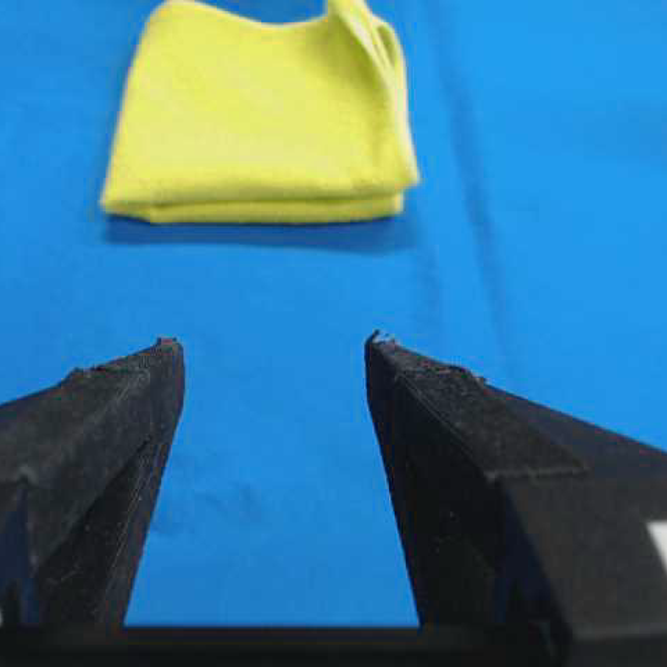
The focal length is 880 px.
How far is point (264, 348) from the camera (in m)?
0.374
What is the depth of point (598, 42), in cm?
51.4
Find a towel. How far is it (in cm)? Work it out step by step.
Pixel: (263, 120)
Edges: (120, 112), (407, 112)
Span in pixels = 407 - 120 = 287 px
Physical span ≈ 14.4 cm
Depth = focal length · physical span / span in pixels = 880 · 14.4 / 287 = 44.2 cm
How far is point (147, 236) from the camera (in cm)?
41.4
